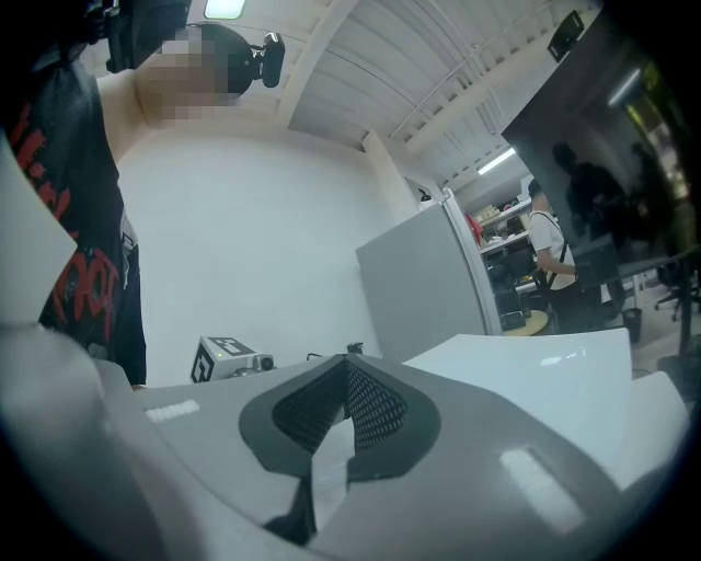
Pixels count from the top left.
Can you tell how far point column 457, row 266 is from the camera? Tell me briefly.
It's 54.7 cm away.
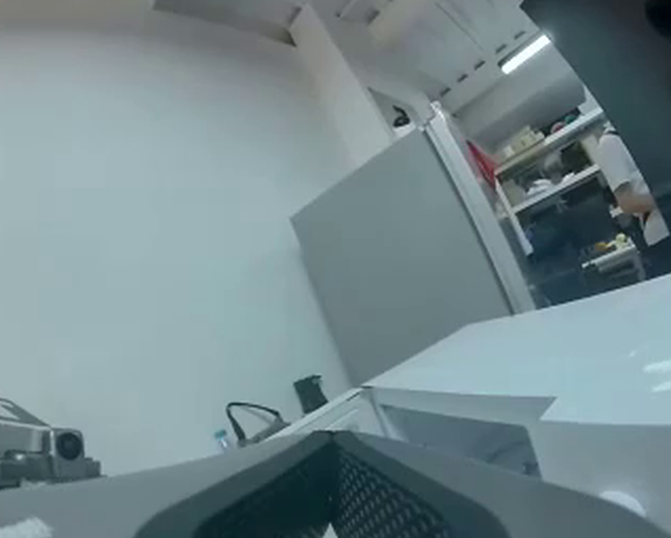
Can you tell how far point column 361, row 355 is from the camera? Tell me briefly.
It's 91.2 cm away.
